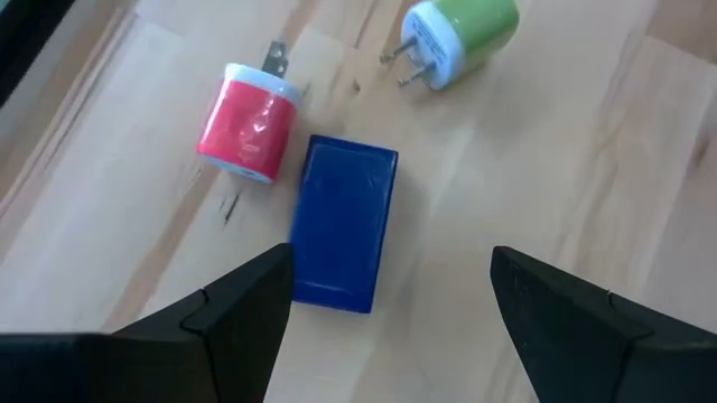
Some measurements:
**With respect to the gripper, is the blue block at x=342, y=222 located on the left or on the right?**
Confirmed: left.

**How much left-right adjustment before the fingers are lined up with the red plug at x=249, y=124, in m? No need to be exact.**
About 0.05 m left.

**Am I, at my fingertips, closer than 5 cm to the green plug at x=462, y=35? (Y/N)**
N

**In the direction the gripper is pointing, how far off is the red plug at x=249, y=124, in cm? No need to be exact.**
Around 3 cm forward.

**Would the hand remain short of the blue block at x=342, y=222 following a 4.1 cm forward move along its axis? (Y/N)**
N

